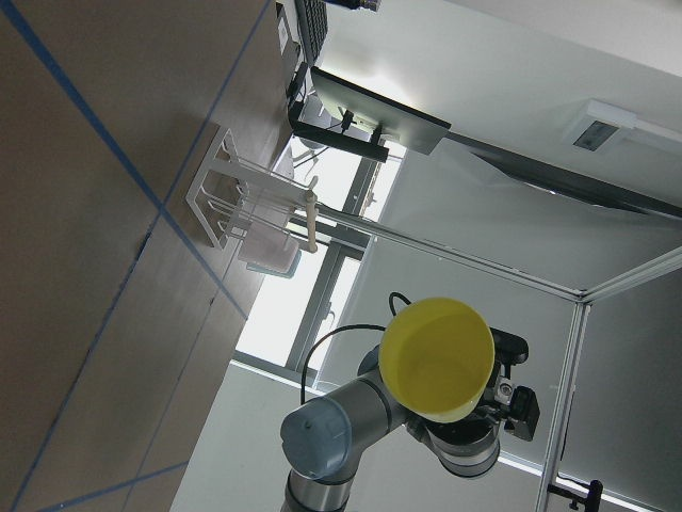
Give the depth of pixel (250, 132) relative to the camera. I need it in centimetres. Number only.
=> 90.0
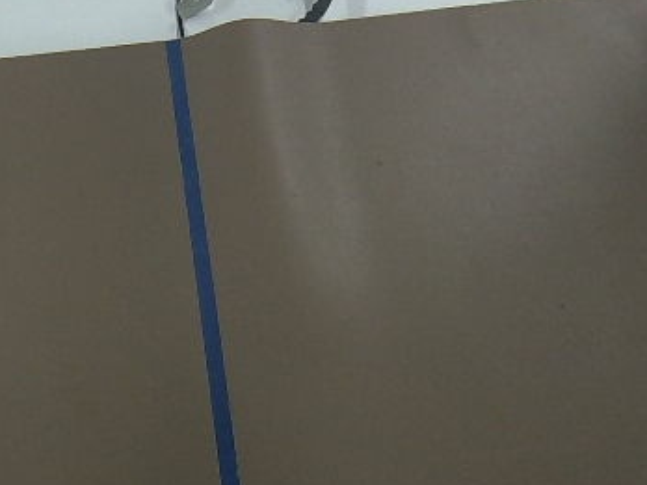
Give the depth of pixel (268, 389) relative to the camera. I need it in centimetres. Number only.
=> 48.3
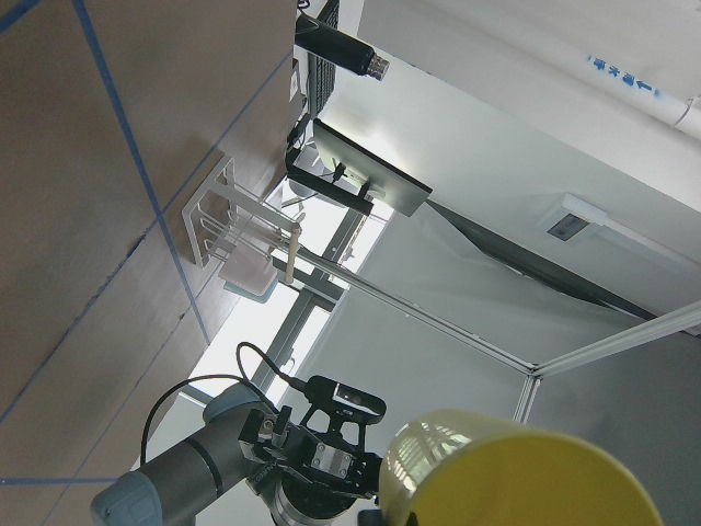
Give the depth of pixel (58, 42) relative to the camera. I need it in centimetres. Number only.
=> 40.3
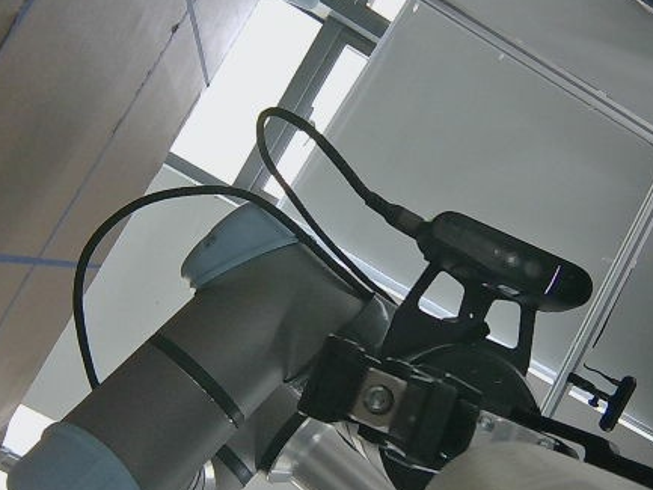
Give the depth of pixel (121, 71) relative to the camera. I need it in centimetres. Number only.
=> 85.3
